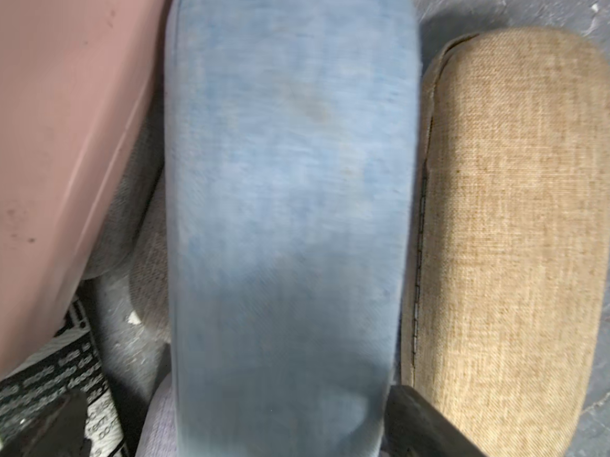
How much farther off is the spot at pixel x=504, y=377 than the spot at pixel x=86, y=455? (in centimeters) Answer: 5.3 cm
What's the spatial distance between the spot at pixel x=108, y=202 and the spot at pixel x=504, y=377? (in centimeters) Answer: 14.2 cm
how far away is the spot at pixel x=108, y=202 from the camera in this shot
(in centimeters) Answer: 8.3 cm
